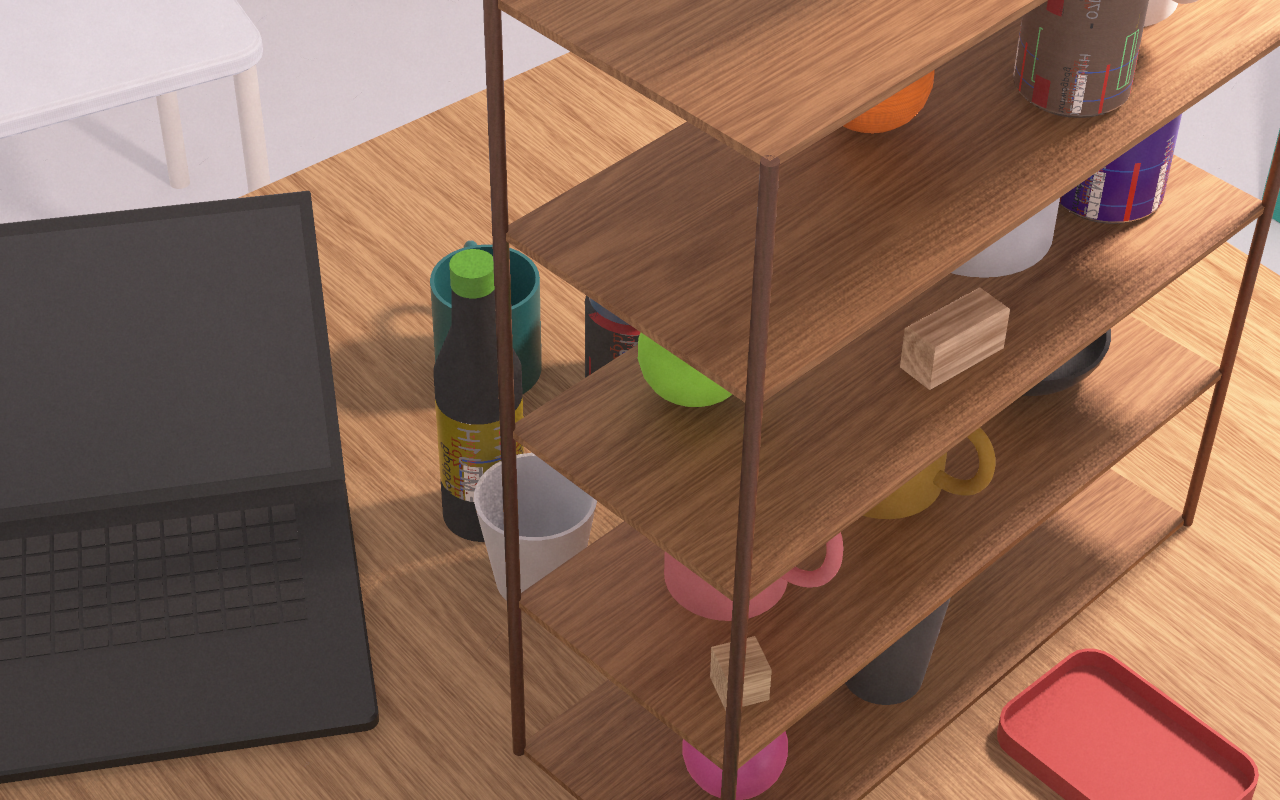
What's the z-distance of the block near (752, 675) from the camera in feet? Tell me briefly.
I'd estimate 4.2 feet.

Which is farther away in this picture, the surface at (1010, 142) or the tray near (1118, 738)? Tell me briefly.
I think the tray near (1118, 738).

Estimate the distance between the camera and the laptop near (172, 491). Measure in feet. Tell me briefly.
Somewhere near 5.3 feet.

